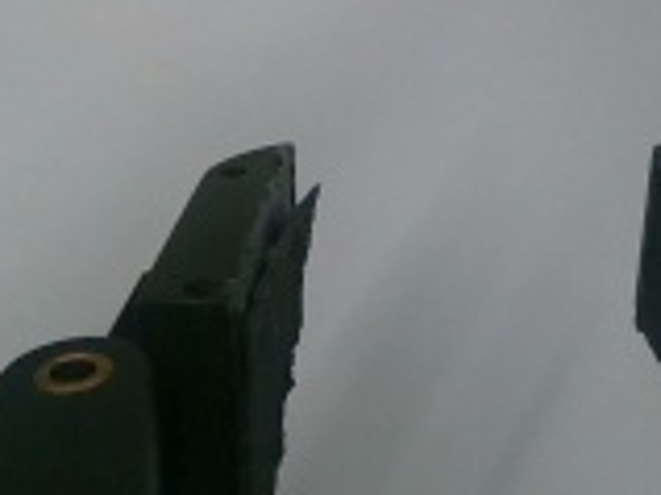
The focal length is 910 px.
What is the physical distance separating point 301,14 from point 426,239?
0.230 ft

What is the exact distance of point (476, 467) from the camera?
0.18 meters

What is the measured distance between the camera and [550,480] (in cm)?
18.1

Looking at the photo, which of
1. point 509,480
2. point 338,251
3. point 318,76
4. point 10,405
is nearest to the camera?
point 10,405

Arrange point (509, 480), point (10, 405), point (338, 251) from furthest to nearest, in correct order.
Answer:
1. point (338, 251)
2. point (509, 480)
3. point (10, 405)

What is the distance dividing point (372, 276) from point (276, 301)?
0.11m

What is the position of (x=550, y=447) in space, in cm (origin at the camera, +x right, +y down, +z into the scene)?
(4.5, 4.0, 18.3)

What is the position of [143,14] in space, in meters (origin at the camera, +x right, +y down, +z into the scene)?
(-0.047, -0.059, 0.229)

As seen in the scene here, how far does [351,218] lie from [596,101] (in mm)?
70

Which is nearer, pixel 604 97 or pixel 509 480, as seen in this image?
pixel 509 480

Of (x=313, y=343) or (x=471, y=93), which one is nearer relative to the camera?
(x=313, y=343)

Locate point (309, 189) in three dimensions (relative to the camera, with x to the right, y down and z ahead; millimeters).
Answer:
(-4, -14, 207)

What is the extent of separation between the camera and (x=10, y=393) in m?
0.07

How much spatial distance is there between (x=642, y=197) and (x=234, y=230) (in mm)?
147

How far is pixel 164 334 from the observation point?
0.252ft

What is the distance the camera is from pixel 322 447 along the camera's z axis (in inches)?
7.22

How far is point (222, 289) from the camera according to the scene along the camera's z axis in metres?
0.08

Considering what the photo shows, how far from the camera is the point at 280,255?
9.2 cm

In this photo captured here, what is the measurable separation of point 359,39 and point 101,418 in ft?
0.57

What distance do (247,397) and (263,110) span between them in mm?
146

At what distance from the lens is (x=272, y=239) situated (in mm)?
94

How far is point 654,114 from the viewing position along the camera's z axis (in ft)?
0.72

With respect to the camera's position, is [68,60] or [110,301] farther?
[68,60]
